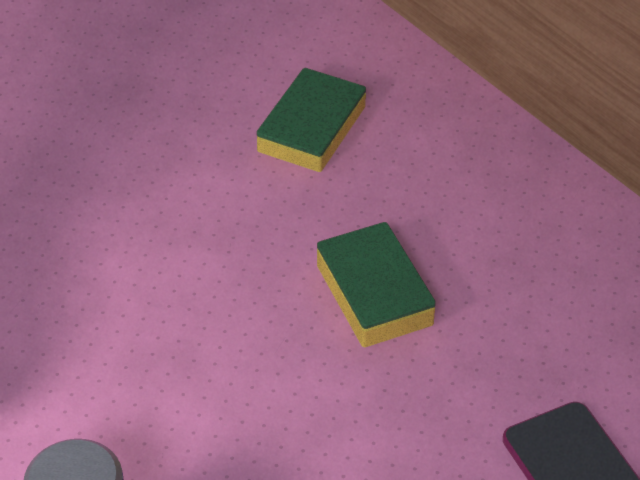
Q1. Roughly how much farther back than the point at [609, 440] is the point at [282, 24]?
(A) 4 feet
(B) 1 foot
(C) 2 feet
A1. B

Q2. Roughly how much farther back than the point at [299, 410] is the point at [448, 41]? Round it.
A2. 1 foot

Q3. distance from camera to the sponge located at [375, 284]?
(A) 43 feet
(B) 4 feet
(C) 20 feet
(D) 9 feet
A3. B

Q4. What's the z-distance of the point at [484, 27] from the camera?
(A) 5 feet
(B) 10 feet
A4. A

Q5. So how far away from us is the point at [537, 62] in this picture?
(A) 1 foot
(B) 9 feet
(C) 2 feet
(D) 5 feet
A5. D

